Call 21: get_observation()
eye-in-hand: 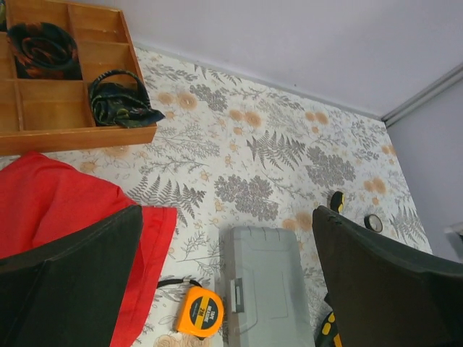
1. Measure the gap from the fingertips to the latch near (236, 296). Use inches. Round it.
11
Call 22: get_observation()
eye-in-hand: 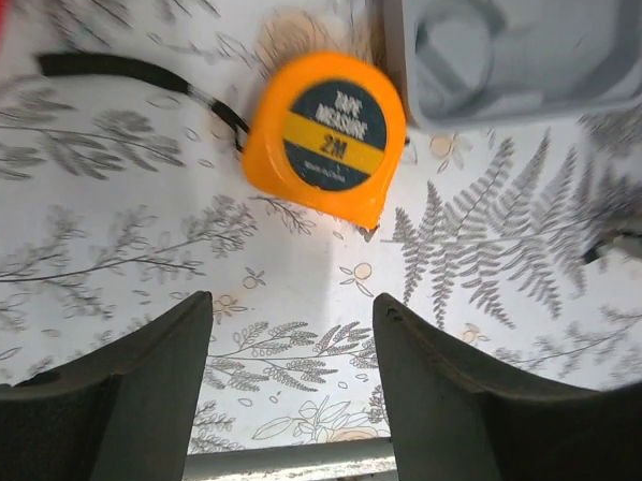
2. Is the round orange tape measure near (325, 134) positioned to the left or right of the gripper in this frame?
right
